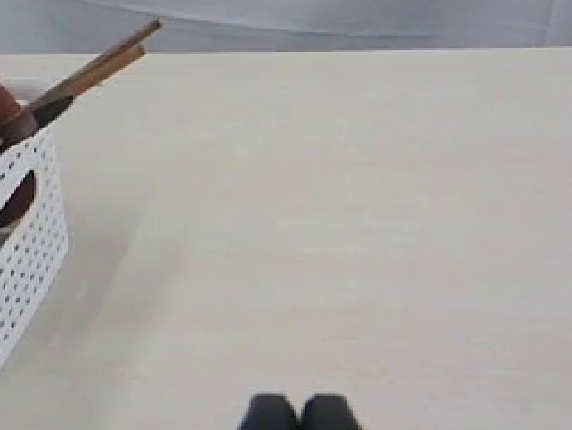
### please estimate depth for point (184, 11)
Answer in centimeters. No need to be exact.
Point (184, 11) sits about 102 centimeters away.

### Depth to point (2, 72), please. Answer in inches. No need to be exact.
That's 27 inches.

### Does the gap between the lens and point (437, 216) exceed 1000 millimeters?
No

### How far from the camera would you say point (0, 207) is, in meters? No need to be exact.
Estimated at 0.38 meters.

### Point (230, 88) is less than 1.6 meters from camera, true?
Yes

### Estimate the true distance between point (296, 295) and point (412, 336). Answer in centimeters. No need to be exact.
Best guess: 6 centimeters.

